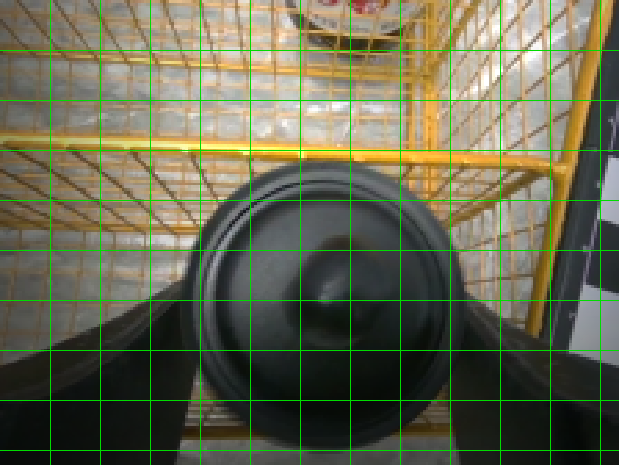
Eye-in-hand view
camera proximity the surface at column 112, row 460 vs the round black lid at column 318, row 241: the surface at column 112, row 460
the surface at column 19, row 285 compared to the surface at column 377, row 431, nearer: the surface at column 377, row 431
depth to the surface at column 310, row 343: 11 cm
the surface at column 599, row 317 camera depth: 25 cm
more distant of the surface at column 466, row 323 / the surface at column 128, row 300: the surface at column 128, row 300
